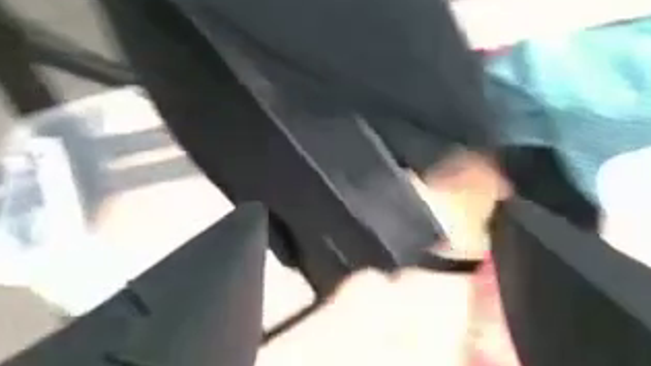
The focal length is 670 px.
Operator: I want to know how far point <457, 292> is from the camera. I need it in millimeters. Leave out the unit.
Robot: 605
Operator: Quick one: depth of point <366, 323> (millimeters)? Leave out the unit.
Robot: 606
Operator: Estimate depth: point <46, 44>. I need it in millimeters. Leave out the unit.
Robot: 595
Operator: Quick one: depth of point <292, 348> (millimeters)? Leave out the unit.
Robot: 606
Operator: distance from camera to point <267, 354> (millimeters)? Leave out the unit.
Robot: 608
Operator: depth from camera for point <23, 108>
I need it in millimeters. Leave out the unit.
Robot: 638
